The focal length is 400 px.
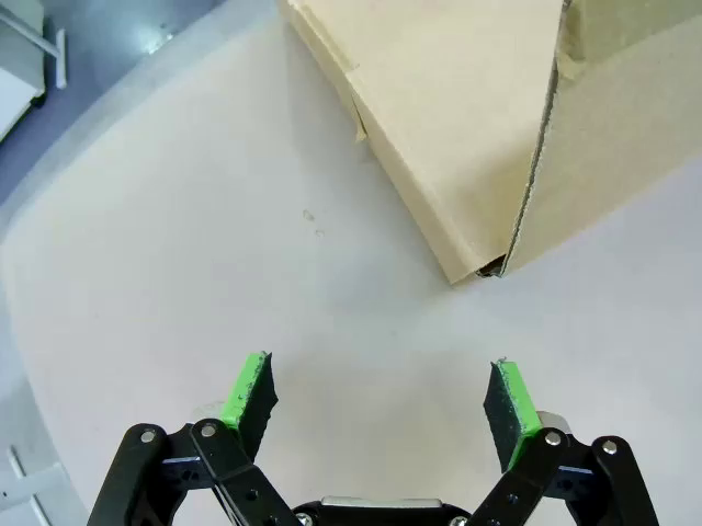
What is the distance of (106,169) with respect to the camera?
0.286 m

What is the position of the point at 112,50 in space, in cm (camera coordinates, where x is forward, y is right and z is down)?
(134.8, -105.5, -96.6)

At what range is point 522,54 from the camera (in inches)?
5.11

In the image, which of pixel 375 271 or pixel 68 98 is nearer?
pixel 375 271

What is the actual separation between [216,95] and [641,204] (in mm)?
319

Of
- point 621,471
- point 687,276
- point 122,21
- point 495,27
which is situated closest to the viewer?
point 621,471

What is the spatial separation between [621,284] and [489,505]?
0.684 feet

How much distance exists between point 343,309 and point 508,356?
0.346ft

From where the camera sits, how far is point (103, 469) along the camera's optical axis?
0.261m

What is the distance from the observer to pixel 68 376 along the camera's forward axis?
0.275 m

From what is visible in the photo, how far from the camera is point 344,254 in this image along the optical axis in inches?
9.71

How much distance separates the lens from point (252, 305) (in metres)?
0.253

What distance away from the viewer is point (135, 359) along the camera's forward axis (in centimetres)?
26.4

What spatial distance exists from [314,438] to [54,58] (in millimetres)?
2256

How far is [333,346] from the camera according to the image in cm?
24.2

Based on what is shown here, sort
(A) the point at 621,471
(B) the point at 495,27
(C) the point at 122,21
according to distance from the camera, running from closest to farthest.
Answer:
(A) the point at 621,471 → (B) the point at 495,27 → (C) the point at 122,21

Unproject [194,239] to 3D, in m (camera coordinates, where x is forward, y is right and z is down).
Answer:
(0.265, -0.110, -0.021)

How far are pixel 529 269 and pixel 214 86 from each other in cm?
26.4

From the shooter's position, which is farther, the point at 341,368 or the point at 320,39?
the point at 341,368

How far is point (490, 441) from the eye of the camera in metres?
0.221

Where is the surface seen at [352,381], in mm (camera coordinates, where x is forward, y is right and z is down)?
(238, 1, 69)

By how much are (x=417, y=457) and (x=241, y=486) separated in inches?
6.96

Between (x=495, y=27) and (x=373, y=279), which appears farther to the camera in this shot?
(x=373, y=279)
